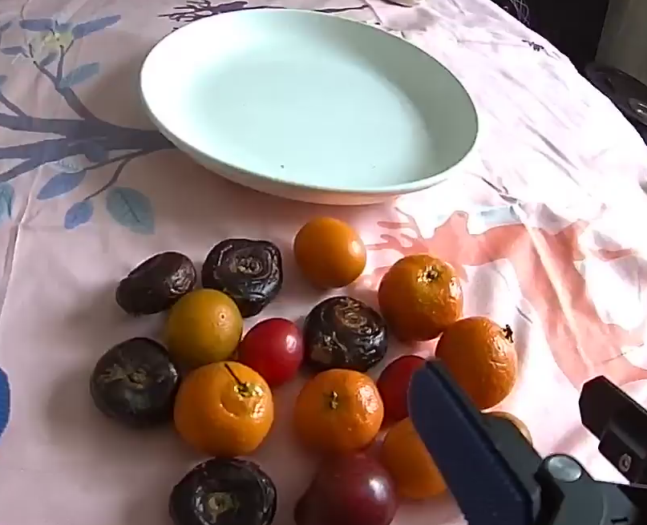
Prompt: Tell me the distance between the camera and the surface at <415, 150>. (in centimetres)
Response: 35.5 centimetres

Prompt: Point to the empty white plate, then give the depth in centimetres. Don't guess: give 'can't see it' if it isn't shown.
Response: <446, 115>, 37.4 centimetres

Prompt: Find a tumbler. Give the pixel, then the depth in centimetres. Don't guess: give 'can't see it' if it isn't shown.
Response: can't see it

